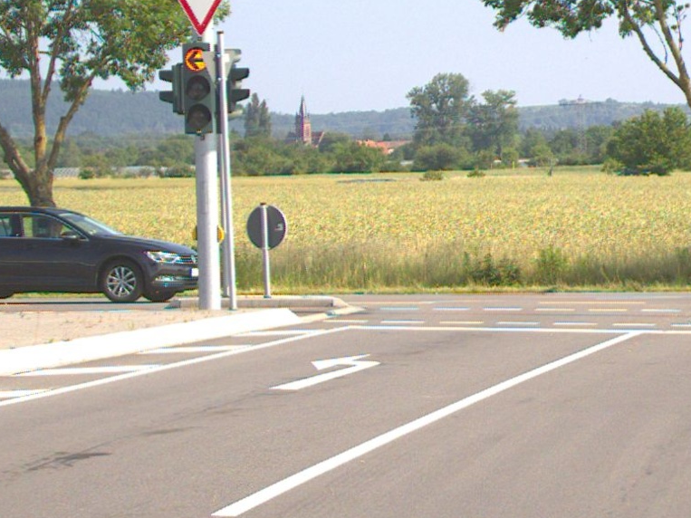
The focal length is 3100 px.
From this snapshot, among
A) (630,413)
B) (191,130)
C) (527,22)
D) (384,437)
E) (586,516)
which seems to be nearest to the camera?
(586,516)

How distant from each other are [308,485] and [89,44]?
5116cm

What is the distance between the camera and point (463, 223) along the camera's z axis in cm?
7881

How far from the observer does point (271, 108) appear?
3989 centimetres

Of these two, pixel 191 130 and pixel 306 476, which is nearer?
pixel 306 476

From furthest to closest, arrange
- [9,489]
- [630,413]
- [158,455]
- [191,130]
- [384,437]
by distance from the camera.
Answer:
[191,130], [630,413], [384,437], [158,455], [9,489]

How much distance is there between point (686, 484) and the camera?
16.8 metres

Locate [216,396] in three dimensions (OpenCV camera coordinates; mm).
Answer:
(-987, 1048, 23991)

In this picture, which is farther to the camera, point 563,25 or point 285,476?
point 563,25

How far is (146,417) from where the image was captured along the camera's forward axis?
21679 millimetres

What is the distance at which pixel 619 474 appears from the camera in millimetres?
17426

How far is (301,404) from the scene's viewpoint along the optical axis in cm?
2296

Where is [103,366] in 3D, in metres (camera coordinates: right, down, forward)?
(-2.10, 0.93, 27.23)

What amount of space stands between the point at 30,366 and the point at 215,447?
770 cm

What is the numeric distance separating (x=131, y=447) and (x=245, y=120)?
56.9ft

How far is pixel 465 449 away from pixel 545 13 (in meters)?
46.8

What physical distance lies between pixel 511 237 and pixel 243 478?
5338 cm

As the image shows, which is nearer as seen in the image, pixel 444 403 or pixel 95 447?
pixel 95 447

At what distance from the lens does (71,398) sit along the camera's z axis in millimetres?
23798

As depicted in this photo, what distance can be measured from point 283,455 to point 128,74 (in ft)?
156

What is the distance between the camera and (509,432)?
2044 cm

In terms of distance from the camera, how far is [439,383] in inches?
1002

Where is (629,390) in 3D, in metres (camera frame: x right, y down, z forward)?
(2.29, 1.06, 24.92)
